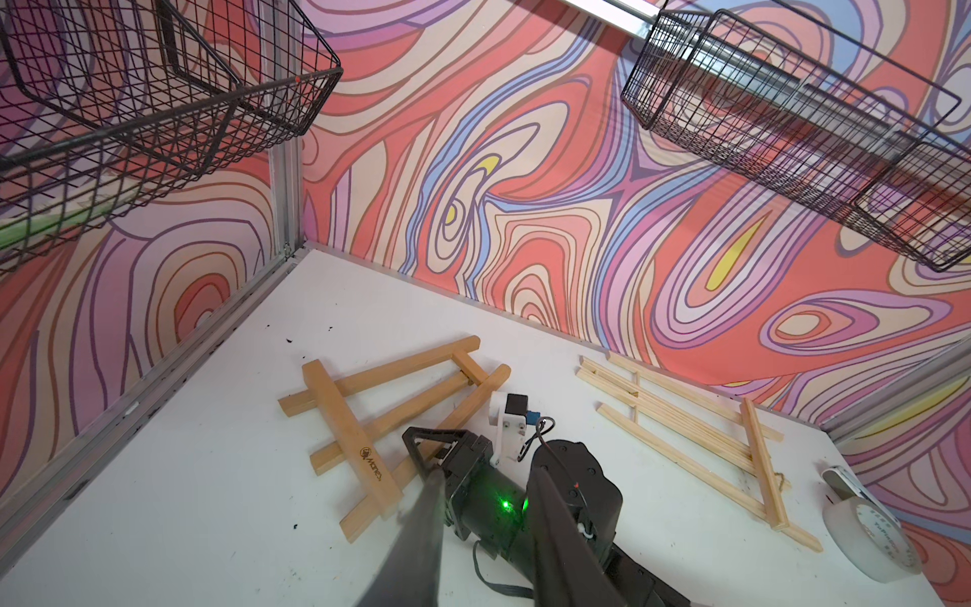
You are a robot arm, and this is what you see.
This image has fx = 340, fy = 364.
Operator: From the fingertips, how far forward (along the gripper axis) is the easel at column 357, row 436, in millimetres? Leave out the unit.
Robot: 198
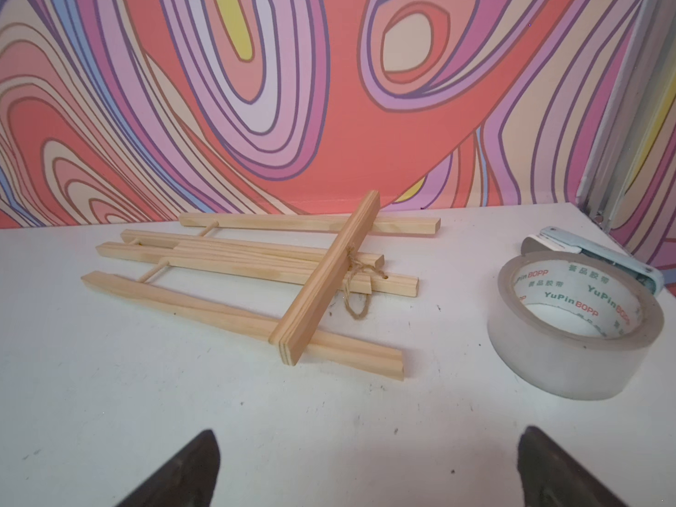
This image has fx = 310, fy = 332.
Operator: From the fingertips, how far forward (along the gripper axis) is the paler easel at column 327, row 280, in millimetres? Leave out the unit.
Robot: 159
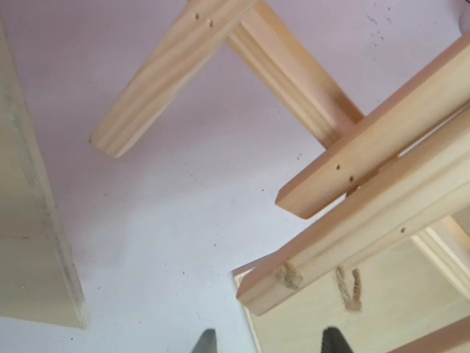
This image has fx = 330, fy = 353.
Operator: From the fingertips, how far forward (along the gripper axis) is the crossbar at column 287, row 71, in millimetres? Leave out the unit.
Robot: 56
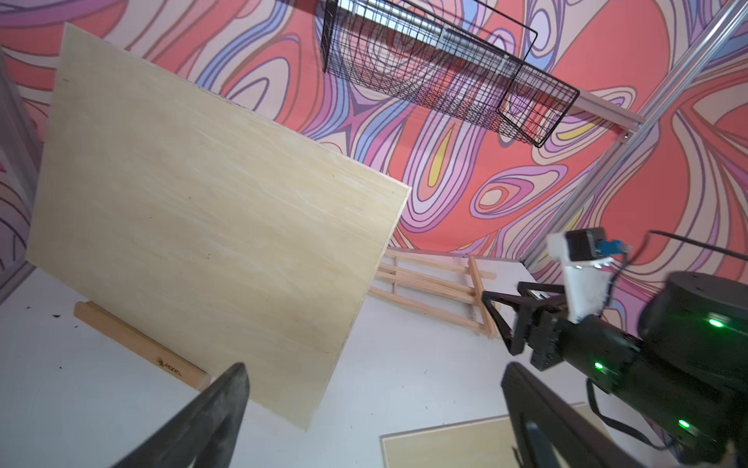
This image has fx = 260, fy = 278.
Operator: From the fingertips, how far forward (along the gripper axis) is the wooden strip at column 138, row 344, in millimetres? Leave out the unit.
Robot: 169
